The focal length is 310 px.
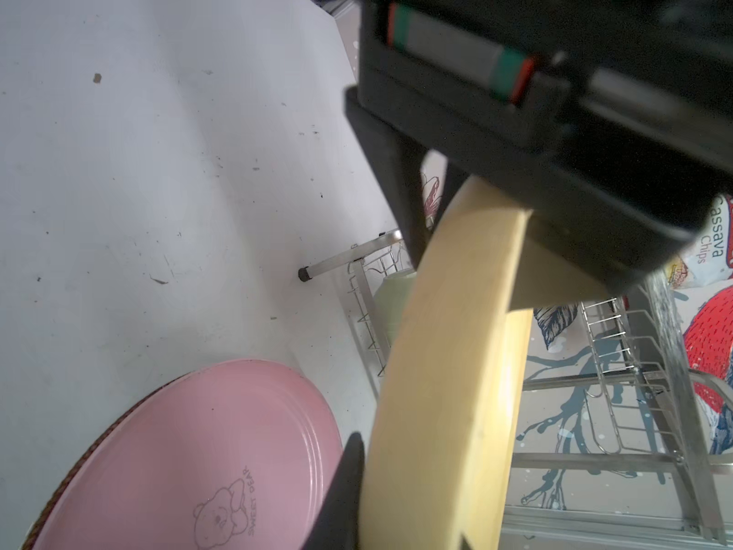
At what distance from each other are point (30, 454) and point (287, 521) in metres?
0.166

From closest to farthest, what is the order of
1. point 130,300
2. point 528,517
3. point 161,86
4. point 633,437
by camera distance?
point 130,300 < point 161,86 < point 633,437 < point 528,517

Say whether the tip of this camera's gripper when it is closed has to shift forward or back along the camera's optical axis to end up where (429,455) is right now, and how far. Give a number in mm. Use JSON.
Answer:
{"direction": "back", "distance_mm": 42}

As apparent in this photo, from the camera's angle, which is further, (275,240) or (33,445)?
(275,240)

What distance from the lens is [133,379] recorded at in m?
0.221

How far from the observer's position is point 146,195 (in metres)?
0.255

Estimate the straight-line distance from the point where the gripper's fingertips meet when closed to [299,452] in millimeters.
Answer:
204

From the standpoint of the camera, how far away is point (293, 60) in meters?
0.467

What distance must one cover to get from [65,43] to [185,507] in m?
0.312

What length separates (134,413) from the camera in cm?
18.1

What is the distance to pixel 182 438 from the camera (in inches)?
8.34

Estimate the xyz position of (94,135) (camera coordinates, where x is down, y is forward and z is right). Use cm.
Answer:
(-9.5, 23.6, -19.6)

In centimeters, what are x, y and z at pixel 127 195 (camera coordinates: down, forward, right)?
(-5.6, 24.4, -17.9)

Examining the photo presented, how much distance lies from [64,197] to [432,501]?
0.276m

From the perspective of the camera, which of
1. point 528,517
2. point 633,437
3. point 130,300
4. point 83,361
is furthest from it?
point 528,517

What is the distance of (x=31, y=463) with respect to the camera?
0.582 feet

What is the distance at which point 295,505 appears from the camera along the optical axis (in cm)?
25.5

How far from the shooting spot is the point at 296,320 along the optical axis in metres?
0.354

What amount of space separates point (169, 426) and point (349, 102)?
0.713 feet

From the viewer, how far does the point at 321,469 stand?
27.4 centimetres

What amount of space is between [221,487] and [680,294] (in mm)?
747

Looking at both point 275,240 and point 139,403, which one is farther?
point 275,240

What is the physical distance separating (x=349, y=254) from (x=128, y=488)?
0.765 feet

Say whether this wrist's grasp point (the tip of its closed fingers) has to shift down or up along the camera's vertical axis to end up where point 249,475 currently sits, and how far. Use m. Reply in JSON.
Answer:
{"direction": "down", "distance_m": 0.091}

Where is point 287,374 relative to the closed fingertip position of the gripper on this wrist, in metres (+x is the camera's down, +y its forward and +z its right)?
(0.028, 0.165, -0.070)

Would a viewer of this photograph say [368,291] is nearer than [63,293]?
No

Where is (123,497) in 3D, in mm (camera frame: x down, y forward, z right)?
(117, 184, -135)
